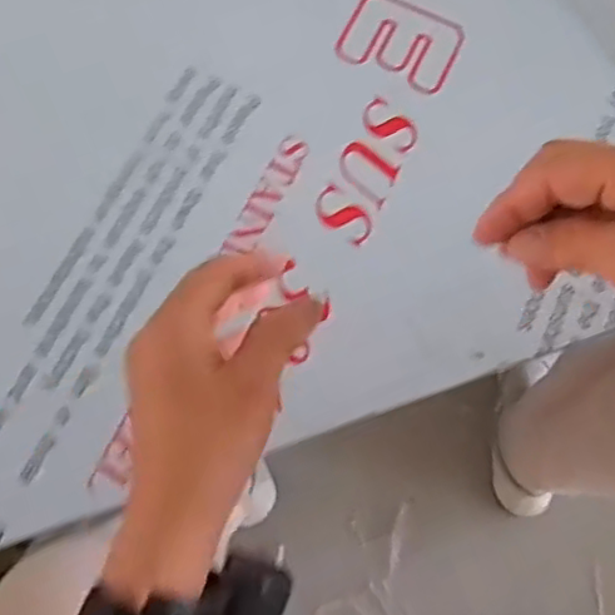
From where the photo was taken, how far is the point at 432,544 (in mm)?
926

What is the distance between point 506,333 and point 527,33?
24.2 cm

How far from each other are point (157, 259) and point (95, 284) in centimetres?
4.7

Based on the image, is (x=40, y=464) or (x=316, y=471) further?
(x=316, y=471)

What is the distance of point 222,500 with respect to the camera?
1.104 ft

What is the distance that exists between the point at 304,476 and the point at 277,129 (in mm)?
494

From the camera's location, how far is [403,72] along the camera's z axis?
0.566m

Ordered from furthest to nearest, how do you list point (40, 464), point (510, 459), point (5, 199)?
1. point (510, 459)
2. point (5, 199)
3. point (40, 464)

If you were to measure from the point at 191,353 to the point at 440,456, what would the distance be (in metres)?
0.652

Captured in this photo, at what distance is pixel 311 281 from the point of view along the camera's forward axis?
53.6cm

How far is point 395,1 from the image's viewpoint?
57.8 cm

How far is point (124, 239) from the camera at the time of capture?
55.4cm

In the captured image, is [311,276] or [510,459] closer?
[311,276]

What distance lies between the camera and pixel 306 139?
1.837 feet

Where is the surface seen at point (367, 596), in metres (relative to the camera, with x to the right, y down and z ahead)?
(0.072, 0.319, 0.909)

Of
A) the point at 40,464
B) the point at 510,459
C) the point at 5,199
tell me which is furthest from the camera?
the point at 510,459

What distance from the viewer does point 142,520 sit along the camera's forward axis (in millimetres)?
323

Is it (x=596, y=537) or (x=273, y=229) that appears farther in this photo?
(x=596, y=537)

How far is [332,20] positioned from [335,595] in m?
0.638

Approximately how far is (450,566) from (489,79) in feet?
1.959

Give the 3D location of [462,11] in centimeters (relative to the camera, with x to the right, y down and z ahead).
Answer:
(12.7, -24.1, 57.0)

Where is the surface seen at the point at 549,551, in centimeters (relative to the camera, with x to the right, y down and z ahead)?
(28.5, 27.7, 91.0)

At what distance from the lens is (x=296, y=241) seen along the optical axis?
0.542 metres
